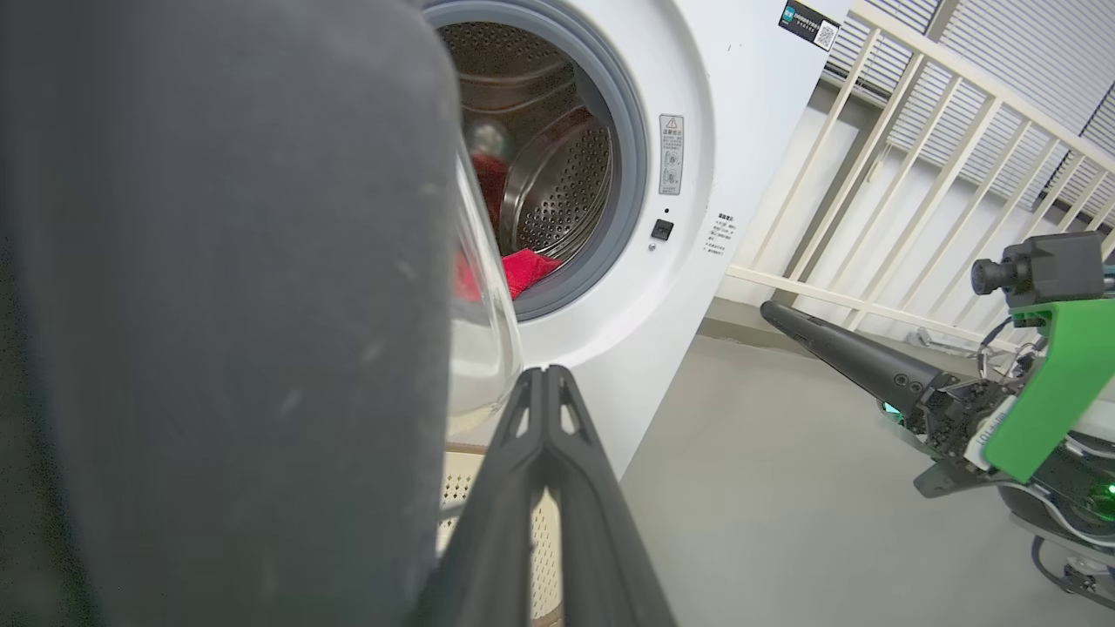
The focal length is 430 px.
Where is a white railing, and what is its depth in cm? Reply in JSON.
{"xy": [841, 290], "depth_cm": 136.5}
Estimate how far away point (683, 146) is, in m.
0.430
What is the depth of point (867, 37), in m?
0.971
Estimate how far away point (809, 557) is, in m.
0.688
